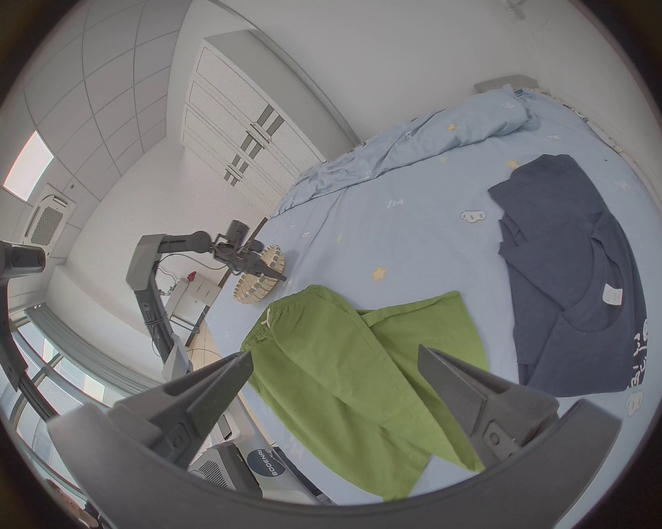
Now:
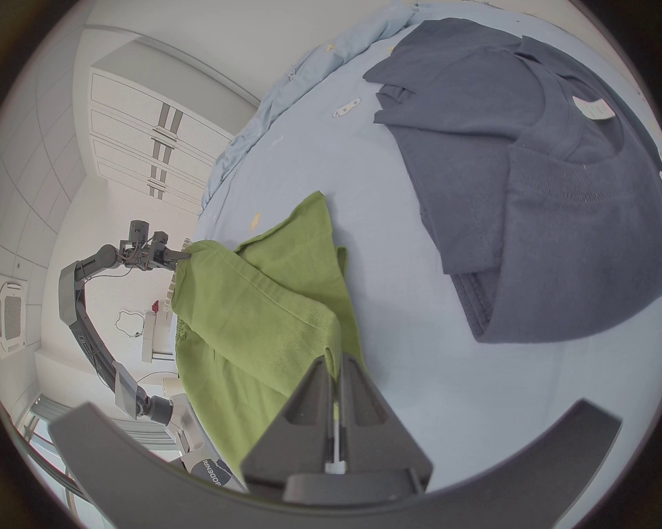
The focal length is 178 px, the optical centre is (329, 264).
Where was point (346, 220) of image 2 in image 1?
[472, 317]
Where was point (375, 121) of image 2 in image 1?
[499, 252]
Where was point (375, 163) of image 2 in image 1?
[494, 287]
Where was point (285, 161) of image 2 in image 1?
[412, 234]
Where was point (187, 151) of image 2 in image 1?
[275, 155]
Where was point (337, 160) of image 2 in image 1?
[468, 267]
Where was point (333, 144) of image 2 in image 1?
[464, 250]
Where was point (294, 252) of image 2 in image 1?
[441, 327]
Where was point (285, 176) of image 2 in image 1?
[415, 251]
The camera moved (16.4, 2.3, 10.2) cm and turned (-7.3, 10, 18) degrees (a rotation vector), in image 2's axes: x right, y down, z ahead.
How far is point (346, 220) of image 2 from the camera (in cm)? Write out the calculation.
In image 1: (472, 317)
Lens distortion: too large to triangulate
Depth by eye ≈ 14.8 cm
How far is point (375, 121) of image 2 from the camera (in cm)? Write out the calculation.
In image 1: (499, 252)
Lens distortion: too large to triangulate
Depth by eye ≈ 15.4 cm
